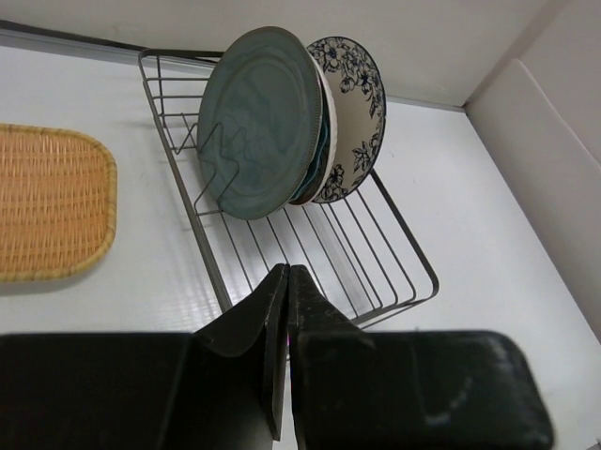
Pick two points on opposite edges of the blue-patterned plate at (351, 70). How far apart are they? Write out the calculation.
True span: about 18.6 cm
Edge pixels: (345, 38), (351, 191)
Span in pixels = sqrt((351 - 345)^2 + (191 - 38)^2) = 153 px
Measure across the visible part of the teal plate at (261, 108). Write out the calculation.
True span: about 21.8 cm
Edge pixels: (243, 219), (275, 27)
Span in pixels = sqrt((275 - 243)^2 + (219 - 27)^2) = 195 px
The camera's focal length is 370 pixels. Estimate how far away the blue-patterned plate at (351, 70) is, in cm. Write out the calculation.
Distance from the camera = focal length * true span / span in pixels = 370 * 18.6 / 153 = 45.0 cm
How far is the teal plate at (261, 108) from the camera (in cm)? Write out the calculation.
Distance from the camera = focal length * true span / span in pixels = 370 * 21.8 / 195 = 41.4 cm
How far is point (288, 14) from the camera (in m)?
0.615
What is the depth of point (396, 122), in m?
0.772
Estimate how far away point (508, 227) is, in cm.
73.9
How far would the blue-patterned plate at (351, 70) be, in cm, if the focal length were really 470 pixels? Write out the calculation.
Distance from the camera = focal length * true span / span in pixels = 470 * 18.6 / 153 = 57.1 cm
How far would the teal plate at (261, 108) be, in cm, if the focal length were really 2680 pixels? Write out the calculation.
Distance from the camera = focal length * true span / span in pixels = 2680 * 21.8 / 195 = 299.6 cm
